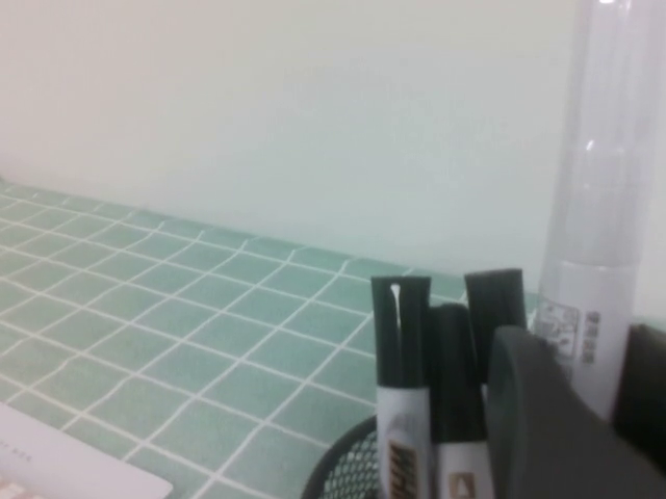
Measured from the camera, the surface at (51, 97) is 623 mm away.
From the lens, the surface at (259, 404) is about 354 mm away.
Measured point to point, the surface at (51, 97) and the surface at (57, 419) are 384 mm apart.
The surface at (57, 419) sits 355 mm from the camera.
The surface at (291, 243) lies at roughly 542 mm from the camera.
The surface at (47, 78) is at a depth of 613 mm.
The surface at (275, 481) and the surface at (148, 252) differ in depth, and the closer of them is the surface at (275, 481).
